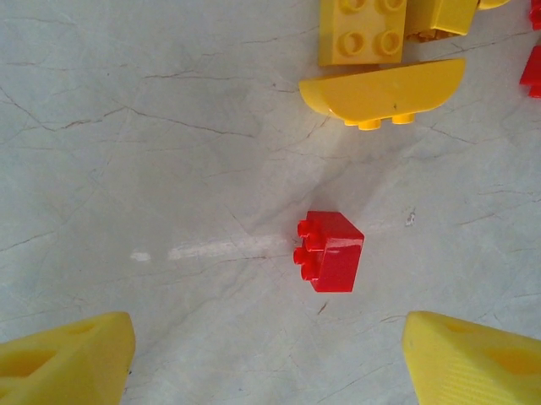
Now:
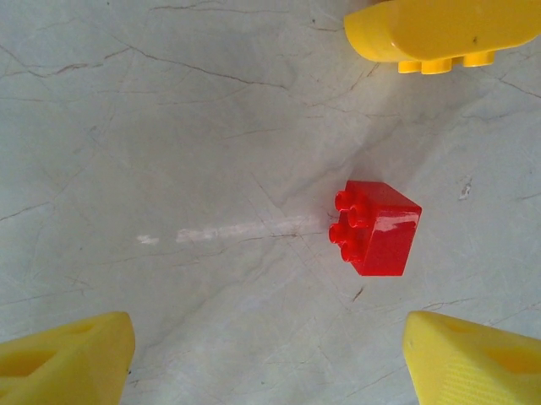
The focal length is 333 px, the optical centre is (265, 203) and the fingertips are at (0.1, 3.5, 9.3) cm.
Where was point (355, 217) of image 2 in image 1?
[310, 243]
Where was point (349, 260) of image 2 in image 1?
[307, 279]
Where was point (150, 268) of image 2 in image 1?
[139, 287]
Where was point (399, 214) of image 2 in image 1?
[345, 241]
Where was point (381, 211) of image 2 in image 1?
[331, 238]
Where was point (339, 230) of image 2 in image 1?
[300, 253]
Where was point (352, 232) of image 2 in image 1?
[311, 255]
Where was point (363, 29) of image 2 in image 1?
[310, 96]
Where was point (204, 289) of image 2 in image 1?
[187, 305]
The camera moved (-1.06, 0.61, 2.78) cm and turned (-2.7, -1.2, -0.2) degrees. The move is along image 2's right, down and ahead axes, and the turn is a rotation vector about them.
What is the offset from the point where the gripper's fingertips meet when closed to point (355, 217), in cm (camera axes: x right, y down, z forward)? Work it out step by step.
Match in image 1: (310, 243)
Lens distortion: small
Without the rotation = (310, 243) rotated by (2.7, 1.2, 0.2) degrees = (317, 227)
Disparity in x = 317 - 355 = -38 px
Pixels from centre = 317 - 265 = 52 px
Depth = (focal length · move right - pixels from centre · move ahead) / disparity = (333 · (-1.06) - 52 · 2.78) / (-38) = (-352.98 - 144.56) / (-38) = -497.54 / (-38) = 13.1 cm
Right of the camera = (x - centre x) · depth / focal length = (355 - 265) · 13.1 / 333 = 3.5 cm
Down from the camera = (y - centre y) · depth / focal length = (217 - 203) · 13.1 / 333 = 0.6 cm
From the fingertips = (right, down, depth) - fingertips = (3.5, 0.6, 13.1) - (0.1, 3.5, 9.3) = (3.4, -2.9, 3.8) cm
Is that point where the fingertips would close? no
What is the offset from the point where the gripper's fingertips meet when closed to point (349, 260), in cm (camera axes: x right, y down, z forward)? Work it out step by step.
Match in image 1: (307, 279)
Lens distortion: small
Without the rotation = (307, 279) rotated by (2.7, 1.2, 0.2) degrees = (313, 263)
Disparity in x = 313 - 349 = -36 px
Pixels from centre = 313 - 265 = 48 px
Depth = (focal length · move right - pixels from centre · move ahead) / disparity = (333 · (-1.06) - 48 · 2.78) / (-36) = (-352.98 - 133.44) / (-36) = -486.42 / (-36) = 13.5 cm
Right of the camera = (x - centre x) · depth / focal length = (349 - 265) · 13.5 / 333 = 3.4 cm
Down from the camera = (y - centre y) · depth / focal length = (260 - 203) · 13.5 / 333 = 2.3 cm
From the fingertips = (right, down, depth) - fingertips = (3.4, 2.3, 13.5) - (0.1, 3.5, 9.3) = (3.3, -1.2, 4.2) cm
Is that point where the fingertips would close? no
